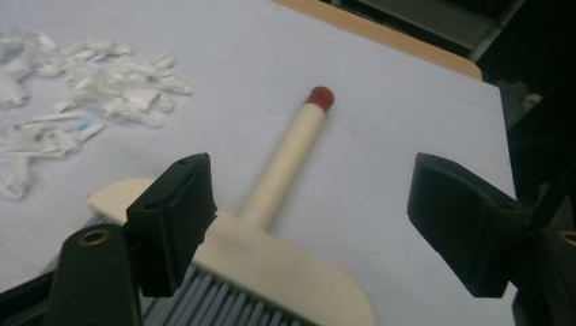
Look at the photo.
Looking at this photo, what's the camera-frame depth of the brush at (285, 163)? About 20.9 centimeters
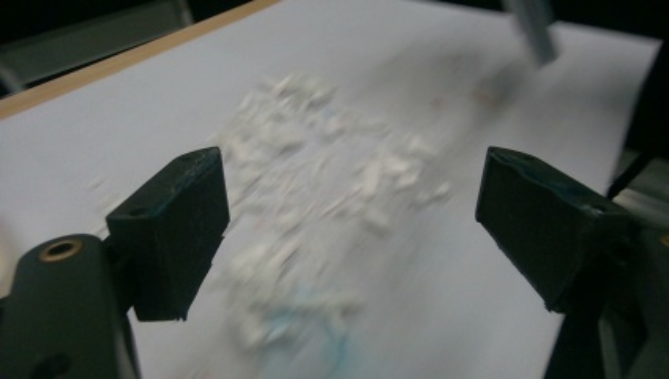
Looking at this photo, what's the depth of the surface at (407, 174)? About 26.3 centimeters
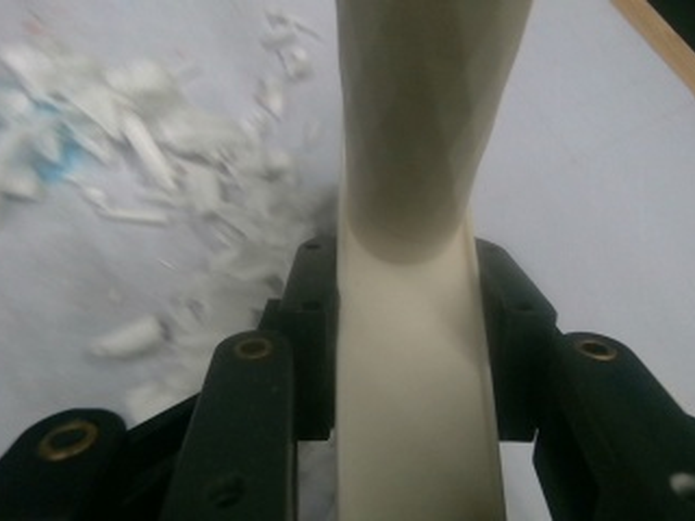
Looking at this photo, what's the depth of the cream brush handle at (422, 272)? About 9.4 centimeters
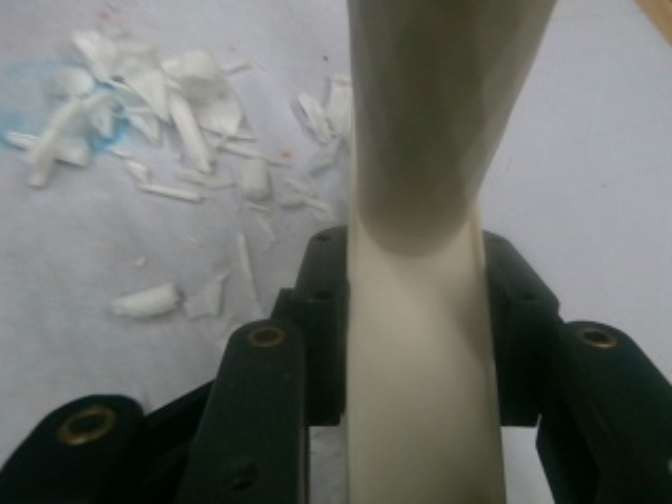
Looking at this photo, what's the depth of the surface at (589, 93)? About 26.7 centimeters
